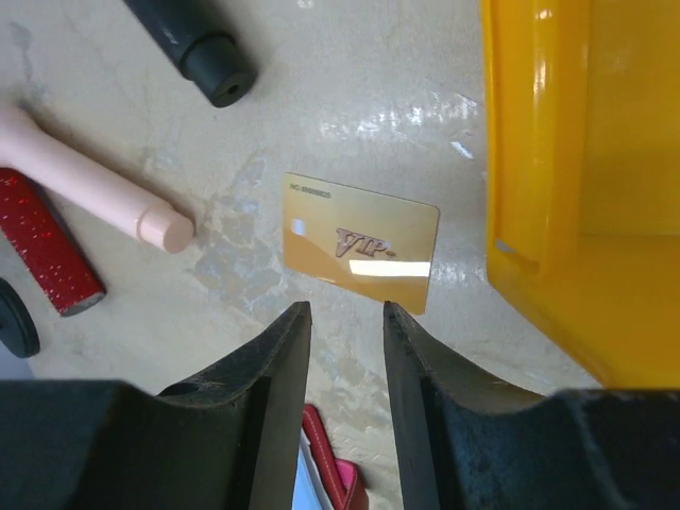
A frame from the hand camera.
How far is the tan-gold credit card at (364, 241) laterally from where the fingertips are?
right by 9 mm
How far away does the tan-gold credit card at (364, 241) sit from the point where this was shot?
(A) 33 mm
(B) 60 mm
(C) 110 mm
(D) 200 mm
(D) 200 mm
Where along the depth axis is the red cover at (343, 483), counting from the camera?
(A) 483 mm
(B) 270 mm
(B) 270 mm
